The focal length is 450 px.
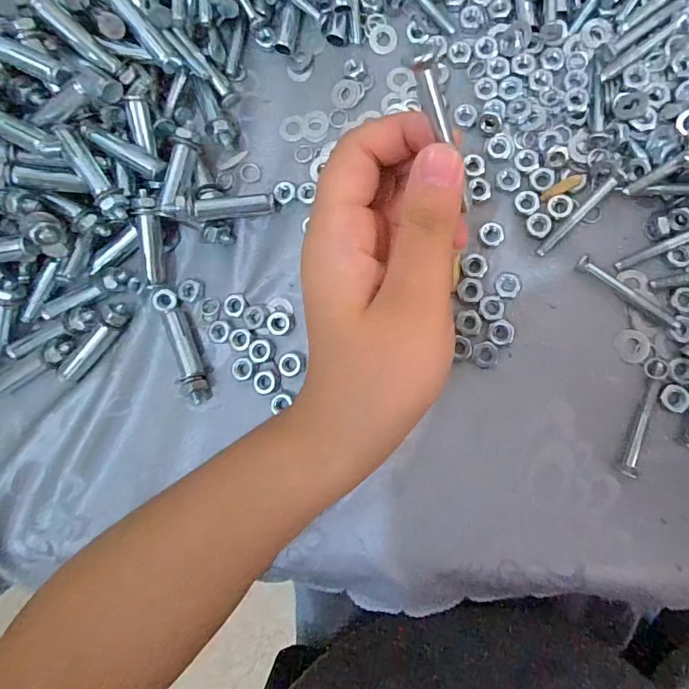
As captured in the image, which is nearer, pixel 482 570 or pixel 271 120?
pixel 482 570

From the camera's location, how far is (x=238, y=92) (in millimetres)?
269

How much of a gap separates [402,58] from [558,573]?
0.955 ft

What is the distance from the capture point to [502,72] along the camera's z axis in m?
0.22

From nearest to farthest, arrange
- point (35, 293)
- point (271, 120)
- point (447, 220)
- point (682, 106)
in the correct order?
point (447, 220) < point (682, 106) < point (271, 120) < point (35, 293)

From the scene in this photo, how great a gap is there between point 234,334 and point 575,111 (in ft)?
0.73

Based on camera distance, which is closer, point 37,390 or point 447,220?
point 447,220

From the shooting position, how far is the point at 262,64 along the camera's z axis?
0.27 meters

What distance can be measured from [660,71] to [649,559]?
245 millimetres

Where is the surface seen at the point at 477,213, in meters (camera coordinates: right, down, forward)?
(0.073, -0.072, 0.229)

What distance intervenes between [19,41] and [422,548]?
1.072 feet

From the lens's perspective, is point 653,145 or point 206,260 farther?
point 206,260

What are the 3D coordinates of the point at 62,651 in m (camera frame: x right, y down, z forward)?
(-0.113, 0.125, 0.225)

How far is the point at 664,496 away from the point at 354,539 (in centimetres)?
15.6

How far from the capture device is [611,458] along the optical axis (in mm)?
211

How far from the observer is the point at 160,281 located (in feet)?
0.90

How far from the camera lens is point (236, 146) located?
27.1cm

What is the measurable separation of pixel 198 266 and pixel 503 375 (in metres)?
0.18

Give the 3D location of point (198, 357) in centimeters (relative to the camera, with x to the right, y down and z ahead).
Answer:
(-7.9, 0.5, 27.2)

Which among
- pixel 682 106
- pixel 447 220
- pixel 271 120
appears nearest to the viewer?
pixel 447 220

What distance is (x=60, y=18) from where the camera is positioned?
0.781 feet

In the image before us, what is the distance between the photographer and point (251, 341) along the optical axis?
263 millimetres

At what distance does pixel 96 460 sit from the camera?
288mm
